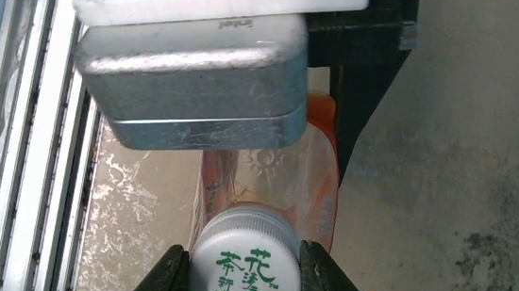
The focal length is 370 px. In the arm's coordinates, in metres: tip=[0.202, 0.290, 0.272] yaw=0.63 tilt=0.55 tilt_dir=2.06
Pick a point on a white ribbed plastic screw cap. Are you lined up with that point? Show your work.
White ribbed plastic screw cap: at (245, 282)
Where the gripper would land: (246, 262)
Gap right in the picture ~ -0.001 m
Gap up in the picture ~ -0.003 m
Picture right, in the arm's axes = (cos(yaw), sin(yaw)) = (cos(0.63), sin(0.63)) = (0.808, 0.589)
Picture up, in the arm's axes = (-sin(yaw), cos(yaw)) = (-0.589, 0.808)
Move = gap right * picture right + gap up * picture up = -0.001 * (0.808, 0.589) + (-0.003) * (-0.589, 0.808) = (0.001, -0.003) m
New position = tip + move = (0.202, 0.290) + (0.001, -0.003) = (0.203, 0.287) m
Distance to move = sqrt(0.001**2 + (-0.003)**2) = 0.003 m
Lined up (within 0.02 m)? 0.003 < 0.02, so yes
